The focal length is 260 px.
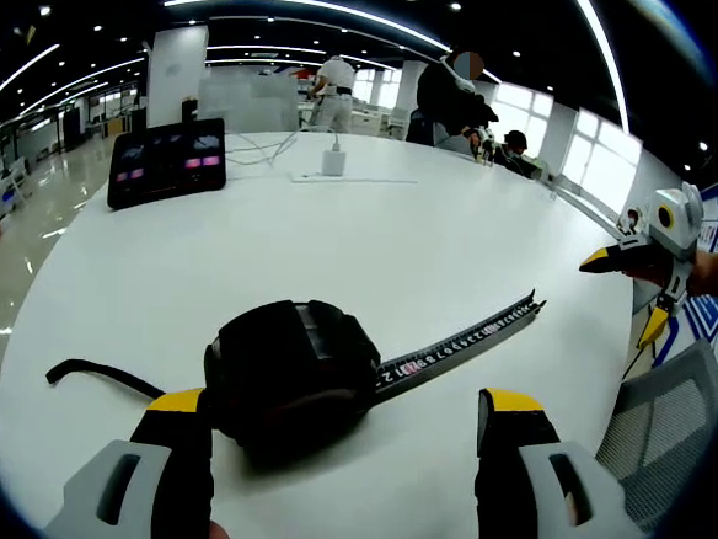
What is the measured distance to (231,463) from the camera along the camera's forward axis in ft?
0.35

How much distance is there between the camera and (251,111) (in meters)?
0.86

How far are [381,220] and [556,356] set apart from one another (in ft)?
1.00

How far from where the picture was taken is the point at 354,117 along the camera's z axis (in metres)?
2.91

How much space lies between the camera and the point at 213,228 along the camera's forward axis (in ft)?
0.96

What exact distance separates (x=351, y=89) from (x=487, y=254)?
2643mm

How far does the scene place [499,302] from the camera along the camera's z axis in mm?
277

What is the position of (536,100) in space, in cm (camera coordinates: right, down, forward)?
(360.9, -342.9, 346.7)

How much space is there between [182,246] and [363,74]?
23.005ft

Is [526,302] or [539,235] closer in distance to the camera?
[526,302]

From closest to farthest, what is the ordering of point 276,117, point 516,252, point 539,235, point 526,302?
1. point 526,302
2. point 516,252
3. point 539,235
4. point 276,117

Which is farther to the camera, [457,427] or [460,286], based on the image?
[460,286]

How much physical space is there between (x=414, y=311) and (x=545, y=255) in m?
0.39

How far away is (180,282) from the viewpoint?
20.9cm

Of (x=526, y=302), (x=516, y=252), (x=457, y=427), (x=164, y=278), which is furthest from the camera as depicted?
(x=516, y=252)

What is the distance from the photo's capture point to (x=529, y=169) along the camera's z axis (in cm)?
157.6

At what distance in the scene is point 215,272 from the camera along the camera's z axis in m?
0.23

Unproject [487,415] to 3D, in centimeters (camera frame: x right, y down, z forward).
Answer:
(5.3, 5.9, 8.4)

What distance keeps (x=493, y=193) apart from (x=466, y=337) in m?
0.68

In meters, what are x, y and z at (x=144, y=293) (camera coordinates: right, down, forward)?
(-0.207, 0.022, 0.186)

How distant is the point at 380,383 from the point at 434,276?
163 millimetres

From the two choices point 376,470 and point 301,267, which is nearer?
point 376,470

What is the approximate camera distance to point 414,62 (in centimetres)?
447.0
